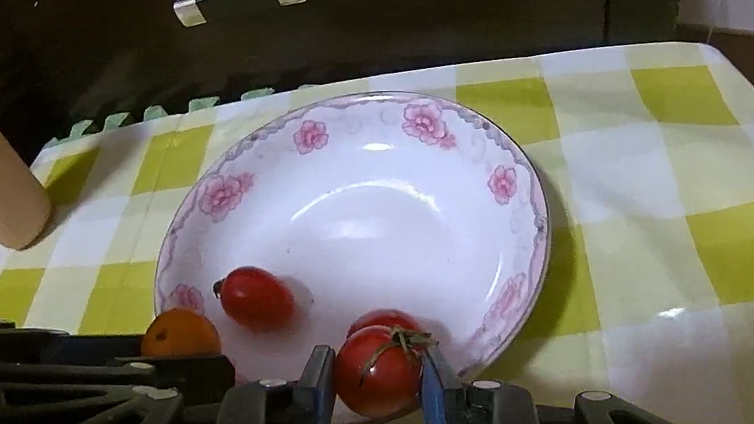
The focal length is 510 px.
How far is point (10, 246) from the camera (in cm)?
31.2
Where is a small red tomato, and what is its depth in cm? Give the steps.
Pixel: (257, 298)
Edges: (229, 273), (283, 326)
Size in the image = sqrt((283 - 229)^2 + (326 - 273)^2) = 76 px
Physical size ≈ 3.4 cm
Depth = focal length * physical size / size in the image = 510 * 3.4 / 76 = 22.8 cm
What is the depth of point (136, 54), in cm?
34.1
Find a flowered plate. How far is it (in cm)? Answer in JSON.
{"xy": [408, 203], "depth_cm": 25.3}
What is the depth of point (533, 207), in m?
0.204
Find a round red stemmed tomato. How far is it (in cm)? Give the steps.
Pixel: (377, 366)
Edges: (366, 417), (389, 327)
Size in the image = sqrt((389 - 366)^2 + (417 - 327)^2) = 93 px
Physical size ≈ 2.6 cm
Depth = focal length * physical size / size in the image = 510 * 2.6 / 93 = 14.3 cm
